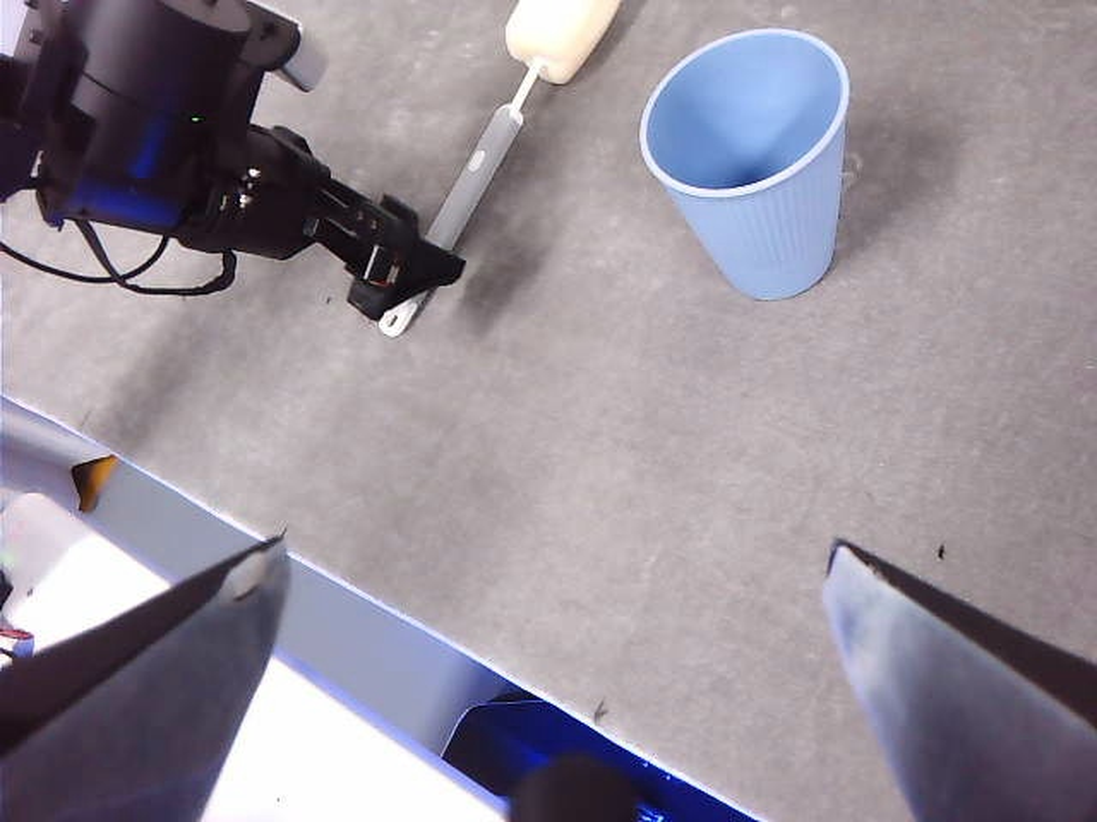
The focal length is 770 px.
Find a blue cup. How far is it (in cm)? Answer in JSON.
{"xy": [744, 120], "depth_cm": 36.1}
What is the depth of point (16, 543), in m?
0.537
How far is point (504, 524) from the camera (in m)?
0.404
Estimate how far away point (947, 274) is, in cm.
36.2
